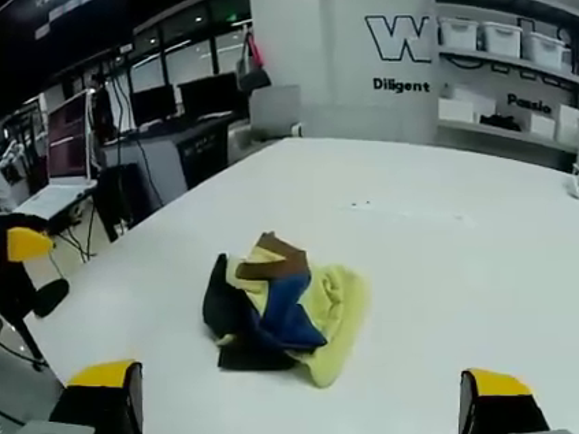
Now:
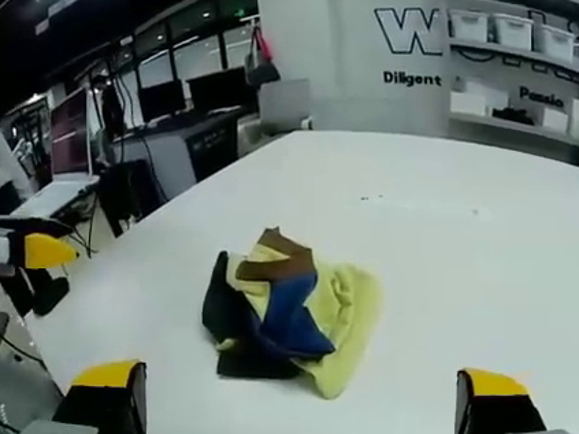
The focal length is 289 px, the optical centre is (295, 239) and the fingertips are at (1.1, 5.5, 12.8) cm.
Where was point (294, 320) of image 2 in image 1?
[289, 315]
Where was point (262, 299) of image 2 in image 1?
[261, 296]
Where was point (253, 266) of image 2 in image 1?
[252, 266]
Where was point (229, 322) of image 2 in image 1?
[229, 319]
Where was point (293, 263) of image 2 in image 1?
[289, 264]
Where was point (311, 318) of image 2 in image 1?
[305, 314]
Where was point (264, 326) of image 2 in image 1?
[263, 321]
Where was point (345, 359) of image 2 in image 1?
[336, 351]
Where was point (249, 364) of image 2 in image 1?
[248, 357]
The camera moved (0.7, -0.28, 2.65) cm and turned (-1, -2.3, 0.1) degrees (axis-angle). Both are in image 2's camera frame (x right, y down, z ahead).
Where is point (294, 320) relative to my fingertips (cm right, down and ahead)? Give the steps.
Match in image 1: (289, 315)
Lens distortion: small
With the camera's turn undone = (289, 315) rotated by (1, 2.3, -0.1) degrees = (301, 310)
Shift in y = 310 - 320 = -10 px
Pixels from centre = 310 - 239 = 71 px
Depth = (focal length * move down - pixels from centre * move ahead) / shift = (289 * (-0.28) - 71 * 2.65) / (-10) = (-80.92 - 188.15) / (-10) = -269.07 / (-10) = 26.9 cm
Right of the camera ≈ -0.1 cm
Down from the camera ≈ 7.7 cm
From the fingertips = (right, down, depth) - fingertips = (-0.1, 7.7, 26.9) - (1.1, 5.5, 12.8) = (-1.2, 2.2, 14.1) cm
Between the fingers? no
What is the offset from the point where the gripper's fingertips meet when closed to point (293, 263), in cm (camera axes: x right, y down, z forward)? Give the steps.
Match in image 1: (289, 264)
Lens distortion: small
With the camera's turn undone = (289, 264) rotated by (1, 2.3, -0.1) degrees = (301, 259)
Shift in x = 301 - 293 = 8 px, too small to triangulate
Estimated depth ≈ 26.9 cm
Right of the camera = (x - centre x) * depth / focal length = (293 - 295) * 26.9 / 289 = -0.2 cm
Down from the camera = (y - centre y) * depth / focal length = (263 - 239) * 26.9 / 289 = 2.2 cm
From the fingertips = (right, down, depth) - fingertips = (-0.2, 2.2, 26.9) - (1.1, 5.5, 12.8) = (-1.3, -3.3, 14.1) cm
Between the fingers? no
